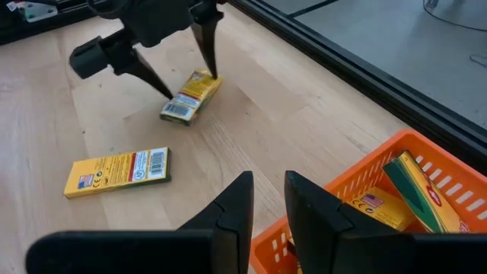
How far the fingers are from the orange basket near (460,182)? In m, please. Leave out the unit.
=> 0.149
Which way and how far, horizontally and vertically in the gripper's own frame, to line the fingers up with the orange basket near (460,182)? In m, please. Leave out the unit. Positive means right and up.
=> (0.137, -0.031)
